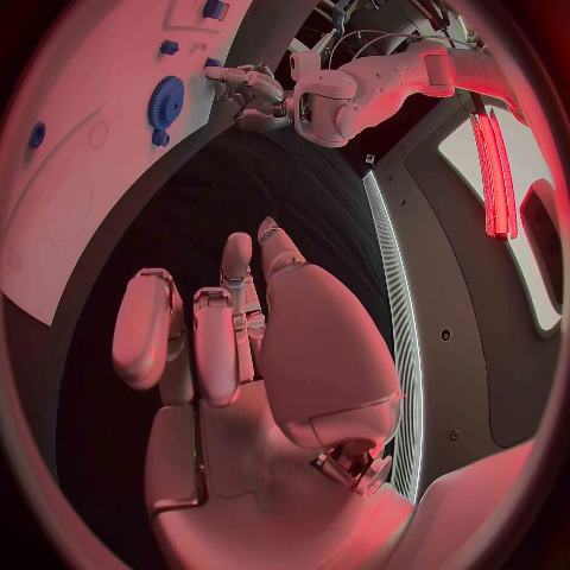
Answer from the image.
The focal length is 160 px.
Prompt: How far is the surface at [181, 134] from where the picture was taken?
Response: About 200 mm

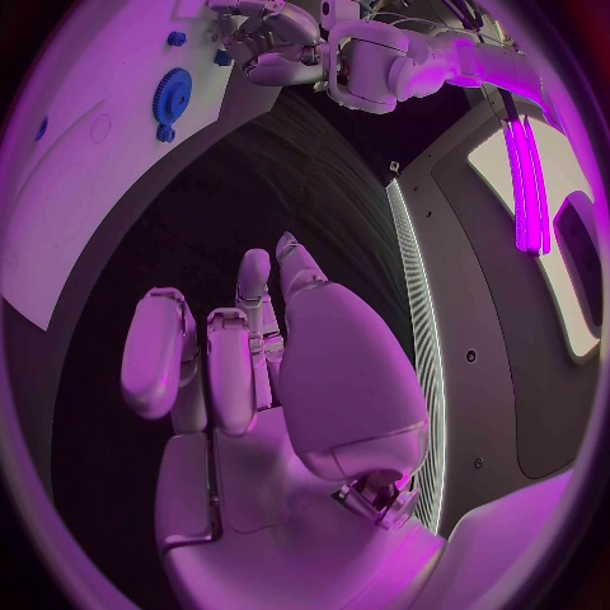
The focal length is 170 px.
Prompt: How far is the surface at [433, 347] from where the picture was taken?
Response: About 1187 mm

